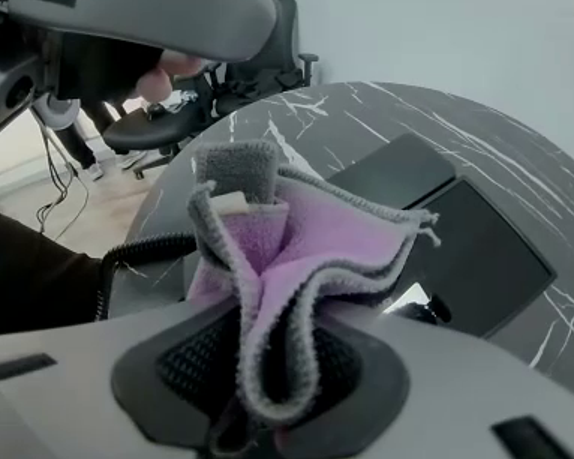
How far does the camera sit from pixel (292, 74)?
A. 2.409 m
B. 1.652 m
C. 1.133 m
C

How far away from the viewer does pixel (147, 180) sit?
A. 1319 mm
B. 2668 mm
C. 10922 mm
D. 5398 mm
A

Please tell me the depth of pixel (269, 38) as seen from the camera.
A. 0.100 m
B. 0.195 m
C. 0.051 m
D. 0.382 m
C

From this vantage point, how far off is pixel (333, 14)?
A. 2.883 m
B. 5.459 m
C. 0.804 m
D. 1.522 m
C

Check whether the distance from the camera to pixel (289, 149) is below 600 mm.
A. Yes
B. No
A

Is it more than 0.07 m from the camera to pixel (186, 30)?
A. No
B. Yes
A

